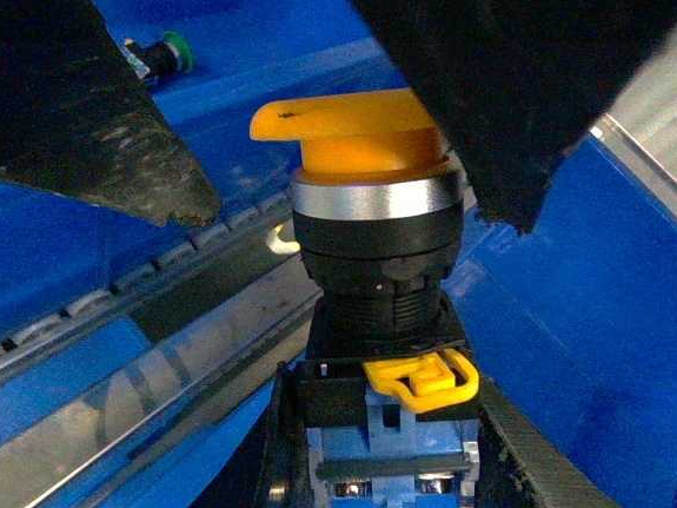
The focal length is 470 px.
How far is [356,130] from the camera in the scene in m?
0.067

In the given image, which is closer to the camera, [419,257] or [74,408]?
[419,257]

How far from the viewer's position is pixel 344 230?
0.074 metres

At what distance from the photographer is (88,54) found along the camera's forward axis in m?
0.081

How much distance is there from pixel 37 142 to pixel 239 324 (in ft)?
0.888

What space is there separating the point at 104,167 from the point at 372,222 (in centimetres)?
6.1

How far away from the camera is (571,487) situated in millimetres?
63

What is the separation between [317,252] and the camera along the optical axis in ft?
0.259

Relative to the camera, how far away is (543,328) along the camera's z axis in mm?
500

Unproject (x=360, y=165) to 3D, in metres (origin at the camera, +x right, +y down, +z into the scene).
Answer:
(0.003, -0.014, 0.072)

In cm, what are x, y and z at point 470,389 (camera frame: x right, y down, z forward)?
(2.1, 2.2, 7.4)

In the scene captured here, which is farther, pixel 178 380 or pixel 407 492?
pixel 178 380

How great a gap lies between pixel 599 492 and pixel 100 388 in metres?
0.293

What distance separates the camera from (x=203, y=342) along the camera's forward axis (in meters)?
0.328

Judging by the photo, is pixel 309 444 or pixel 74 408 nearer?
pixel 309 444

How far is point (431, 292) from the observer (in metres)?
0.082

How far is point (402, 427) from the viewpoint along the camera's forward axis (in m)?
0.080

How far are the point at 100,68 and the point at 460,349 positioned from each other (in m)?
0.080

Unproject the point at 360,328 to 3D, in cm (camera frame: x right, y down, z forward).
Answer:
(0.4, 1.3, 8.2)

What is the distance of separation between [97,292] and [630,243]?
43.9 centimetres

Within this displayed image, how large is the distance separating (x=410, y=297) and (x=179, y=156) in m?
0.063
